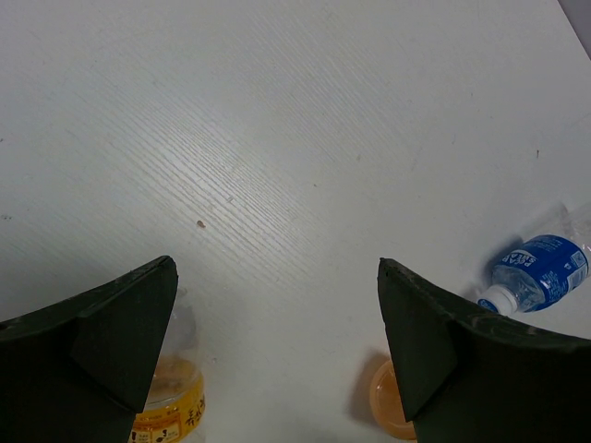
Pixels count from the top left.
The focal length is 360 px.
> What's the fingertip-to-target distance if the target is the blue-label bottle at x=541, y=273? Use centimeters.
It's 32.5 centimeters.
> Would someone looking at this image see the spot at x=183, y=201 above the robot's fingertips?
Yes.
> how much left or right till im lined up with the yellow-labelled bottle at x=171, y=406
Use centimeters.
Approximately 6.4 centimeters to the left.
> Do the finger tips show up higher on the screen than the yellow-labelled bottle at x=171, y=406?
Yes.
